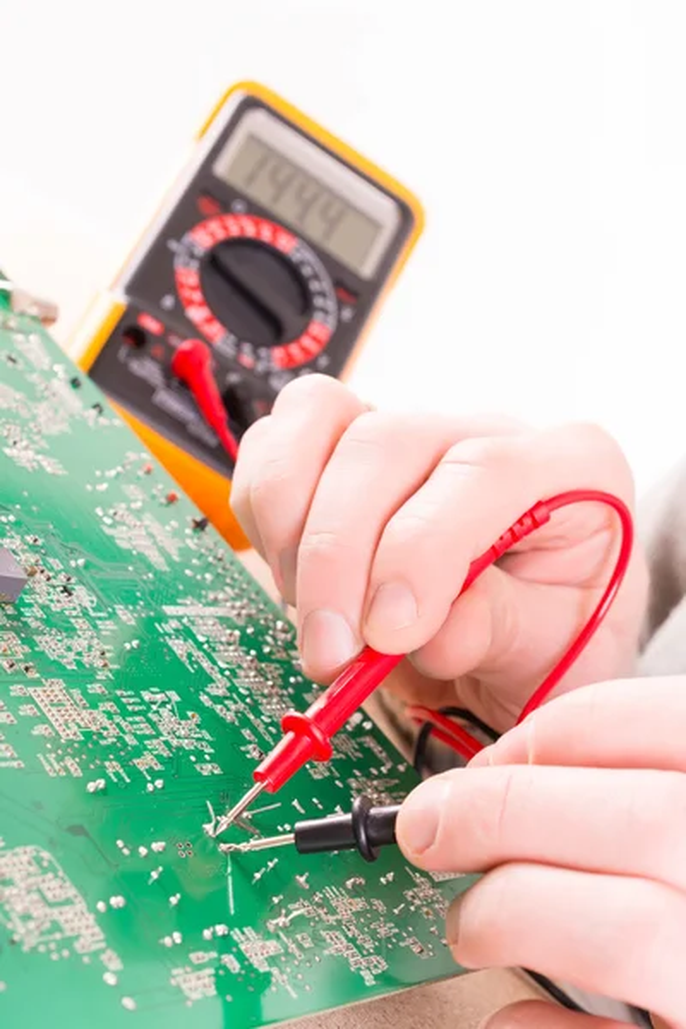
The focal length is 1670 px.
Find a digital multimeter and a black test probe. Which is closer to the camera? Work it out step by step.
Digital multimeter: pixel (247, 283), depth ≈ 62.6 cm
Black test probe: pixel (335, 832), depth ≈ 41.1 cm
Comparison: 41.1 < 62.6
Answer: black test probe
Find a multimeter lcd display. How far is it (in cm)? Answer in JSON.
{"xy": [309, 191], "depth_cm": 65.6}
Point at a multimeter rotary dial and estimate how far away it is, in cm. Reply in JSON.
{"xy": [256, 292], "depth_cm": 62.9}
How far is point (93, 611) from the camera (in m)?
0.447
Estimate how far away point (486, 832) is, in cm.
40.2
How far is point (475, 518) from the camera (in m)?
0.460
